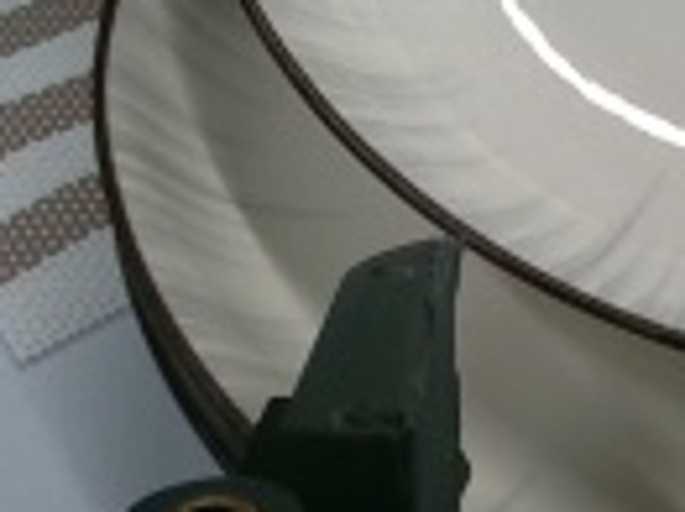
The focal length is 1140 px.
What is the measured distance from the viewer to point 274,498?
0.220 feet

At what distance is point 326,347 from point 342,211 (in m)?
0.070

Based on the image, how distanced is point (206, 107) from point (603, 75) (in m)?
0.057

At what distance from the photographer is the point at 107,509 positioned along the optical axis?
0.493ft

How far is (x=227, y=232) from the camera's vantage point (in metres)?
0.139

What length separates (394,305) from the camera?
0.279 feet

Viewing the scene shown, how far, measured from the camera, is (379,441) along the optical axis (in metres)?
0.068

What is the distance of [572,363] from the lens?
135 mm

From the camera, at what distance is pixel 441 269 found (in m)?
0.094

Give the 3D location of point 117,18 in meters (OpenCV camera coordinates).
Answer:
(-0.027, -0.029, 0.146)

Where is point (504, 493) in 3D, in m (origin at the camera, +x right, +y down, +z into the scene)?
(0.018, 0.026, 0.122)

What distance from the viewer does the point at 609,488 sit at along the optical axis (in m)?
0.126

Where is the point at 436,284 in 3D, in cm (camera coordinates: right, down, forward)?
(0.8, 0.2, 9.0)

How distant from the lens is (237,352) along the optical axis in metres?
0.122

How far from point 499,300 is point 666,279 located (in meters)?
0.021
